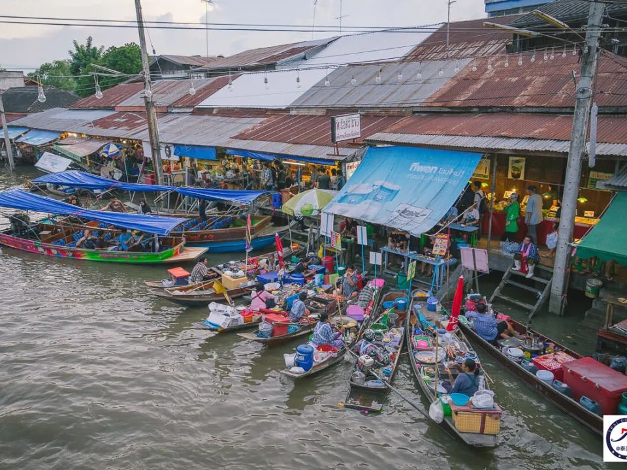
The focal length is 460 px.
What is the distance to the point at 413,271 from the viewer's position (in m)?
13.5

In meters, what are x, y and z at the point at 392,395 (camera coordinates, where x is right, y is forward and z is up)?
(1.82, 10.63, -3.71)

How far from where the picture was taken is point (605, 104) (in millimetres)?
14037

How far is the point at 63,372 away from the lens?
38.7 feet

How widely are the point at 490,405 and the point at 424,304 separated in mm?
4921

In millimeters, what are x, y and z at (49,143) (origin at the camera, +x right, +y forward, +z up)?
(-21038, 35702, 7256)

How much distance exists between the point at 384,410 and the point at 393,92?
51.1 ft

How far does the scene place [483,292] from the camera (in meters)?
15.1

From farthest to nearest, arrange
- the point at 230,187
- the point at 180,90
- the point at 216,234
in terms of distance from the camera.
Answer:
the point at 180,90, the point at 230,187, the point at 216,234

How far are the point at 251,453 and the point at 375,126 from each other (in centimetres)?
1428

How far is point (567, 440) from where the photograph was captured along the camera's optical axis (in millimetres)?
9130

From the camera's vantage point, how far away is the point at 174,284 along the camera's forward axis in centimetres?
1564

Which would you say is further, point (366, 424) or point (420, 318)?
point (420, 318)

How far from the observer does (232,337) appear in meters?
13.3

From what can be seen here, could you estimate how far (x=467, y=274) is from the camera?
14.3 meters

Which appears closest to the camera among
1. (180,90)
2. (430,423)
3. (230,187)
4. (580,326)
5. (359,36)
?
(430,423)

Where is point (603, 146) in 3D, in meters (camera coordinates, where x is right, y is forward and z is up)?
(7.55, 12.17, 2.30)

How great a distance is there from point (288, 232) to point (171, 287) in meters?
6.75

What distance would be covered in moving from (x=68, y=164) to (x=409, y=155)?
21.4 meters

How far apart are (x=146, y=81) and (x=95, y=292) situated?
9.85 metres

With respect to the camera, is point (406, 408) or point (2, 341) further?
point (2, 341)

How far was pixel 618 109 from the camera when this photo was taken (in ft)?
45.3

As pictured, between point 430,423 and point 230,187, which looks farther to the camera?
point 230,187
